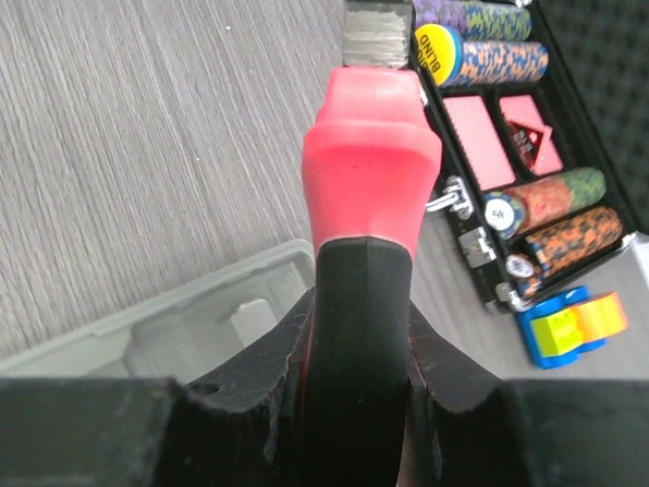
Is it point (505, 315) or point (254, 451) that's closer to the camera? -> point (254, 451)
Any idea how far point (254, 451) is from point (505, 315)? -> 14.9 inches
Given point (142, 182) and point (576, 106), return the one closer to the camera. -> point (142, 182)
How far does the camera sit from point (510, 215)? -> 15.1 inches
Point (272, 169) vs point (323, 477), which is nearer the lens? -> point (323, 477)
